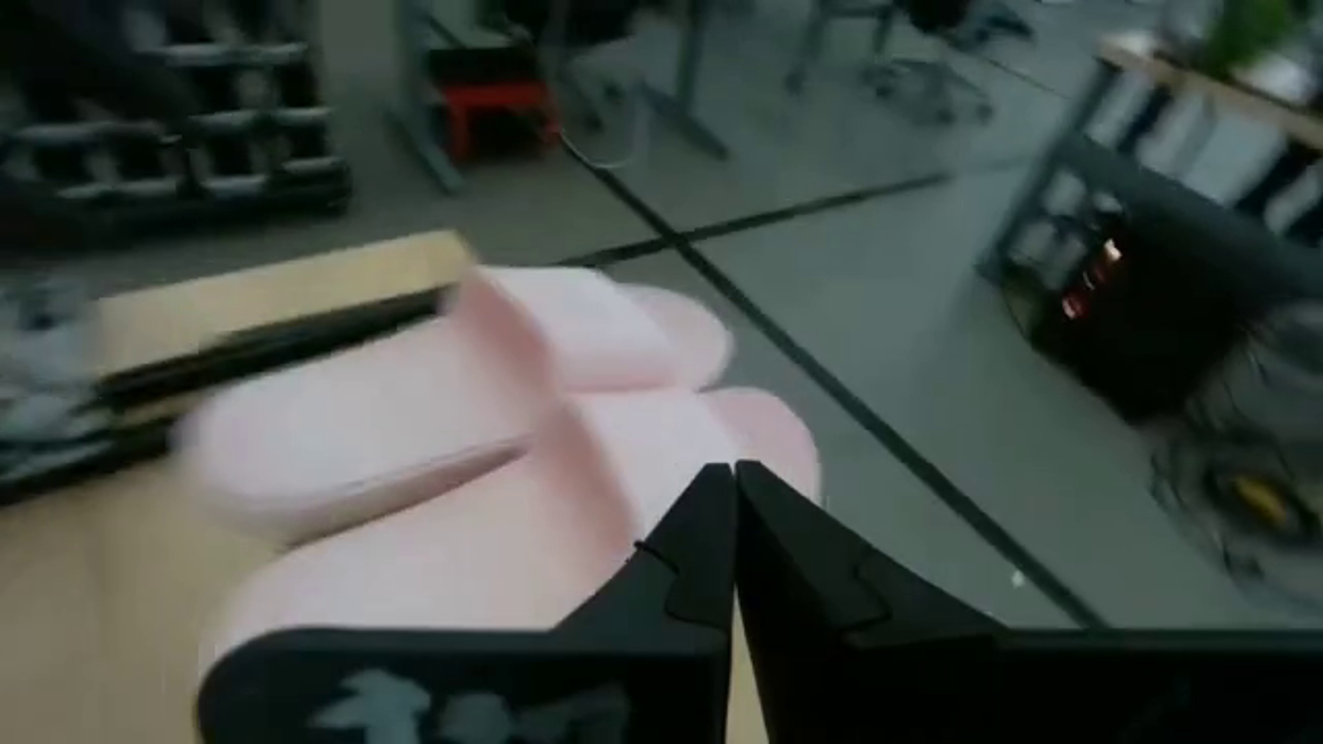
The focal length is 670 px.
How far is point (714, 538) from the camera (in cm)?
7.6
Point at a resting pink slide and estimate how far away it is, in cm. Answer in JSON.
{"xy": [352, 435], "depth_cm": 27.9}
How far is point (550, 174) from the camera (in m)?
2.447
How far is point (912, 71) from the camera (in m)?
3.866
